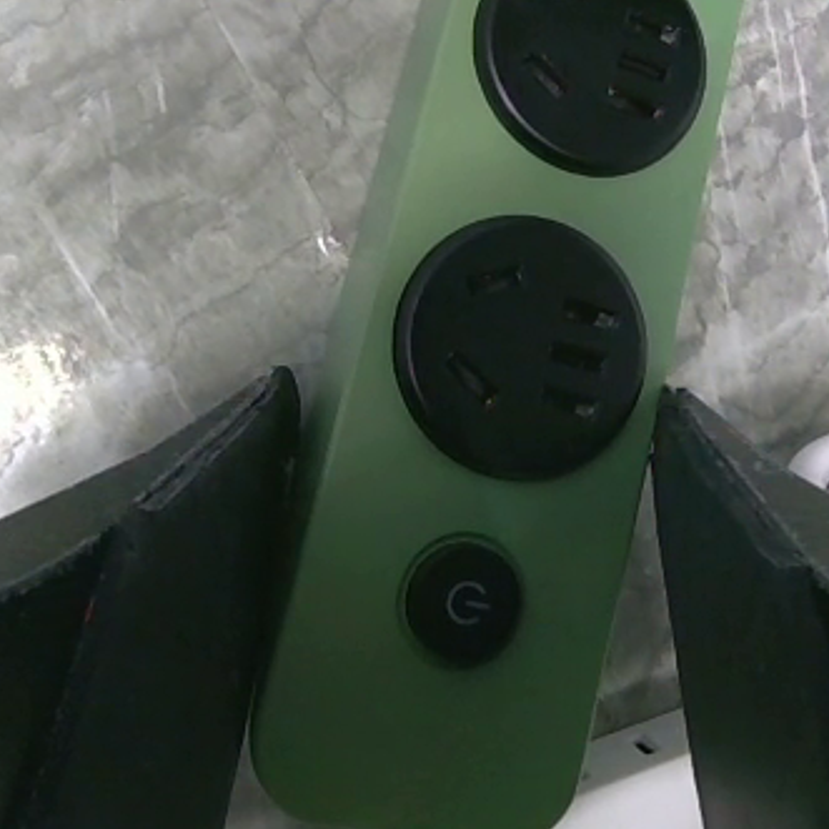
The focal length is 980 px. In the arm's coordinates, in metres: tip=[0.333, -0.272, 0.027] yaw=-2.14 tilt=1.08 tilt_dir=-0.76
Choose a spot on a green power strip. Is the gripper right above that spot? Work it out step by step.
Green power strip: at (502, 344)
Going straight down, the gripper lands at: (473, 405)
Error right in the image ≈ -0.004 m
Error up in the image ≈ 0.006 m
Image right, in the arm's axes = (cos(yaw), sin(yaw)) = (cos(-2.14), sin(-2.14)) = (-0.539, -0.842)
Image up, in the arm's axes = (-sin(yaw), cos(yaw)) = (0.842, -0.539)
Move = error right · image right + error up · image up = -0.004 · (-0.539, -0.842) + 0.006 · (0.842, -0.539) = (0.007, 0.000) m
New position = tip + move = (0.333, -0.272) + (0.007, 0.000) = (0.340, -0.272) m
Distance to move = √(0.007² + 0.000²) = 0.007 m
Lined up (within 0.02 m)? 0.007 < 0.02, so yes
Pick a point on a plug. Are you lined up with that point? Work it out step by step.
Plug: at (592, 46)
Going straight down, the gripper lands at: (473, 405)
Error right in the image ≈ 0.009 m
Error up in the image ≈ 0.049 m
Image right, in the arm's axes = (cos(yaw), sin(yaw)) = (cos(-2.14), sin(-2.14)) = (-0.539, -0.842)
Image up, in the arm's axes = (-sin(yaw), cos(yaw)) = (0.842, -0.539)
Move = error right · image right + error up · image up = 0.009 · (-0.539, -0.842) + 0.049 · (0.842, -0.539) = (0.036, -0.034) m
New position = tip + move = (0.333, -0.272) + (0.036, -0.034) = (0.369, -0.306) m
Distance to move = √(0.036² + (-0.034)²) = 0.050 m
Lined up (within 0.02 m)? 0.050 ≥ 0.02, so no
